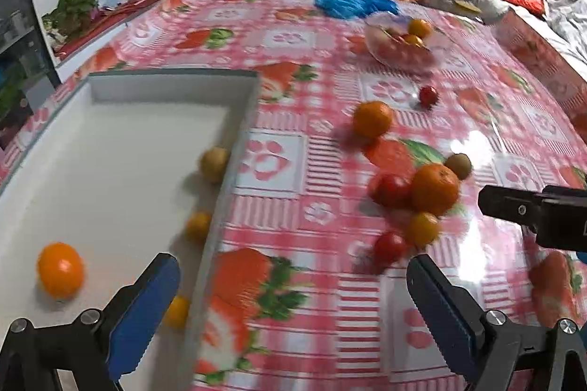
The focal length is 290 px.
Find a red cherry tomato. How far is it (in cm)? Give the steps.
Location: (390, 193)
Edge pixels: (386, 207), (397, 175)
Apparent size = sqrt((397 - 386)^2 + (207 - 175)^2) = 34 px
True size ≈ 2.4 cm
Depth = focal length * true size / apparent size = 290 * 2.4 / 34 = 20.5 cm
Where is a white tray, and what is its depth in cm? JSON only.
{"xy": [107, 180], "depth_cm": 21.0}
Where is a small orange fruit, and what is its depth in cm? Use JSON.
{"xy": [434, 184], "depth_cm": 18.2}
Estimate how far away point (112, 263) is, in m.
0.16
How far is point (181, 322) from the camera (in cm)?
13.3
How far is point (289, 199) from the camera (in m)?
0.21
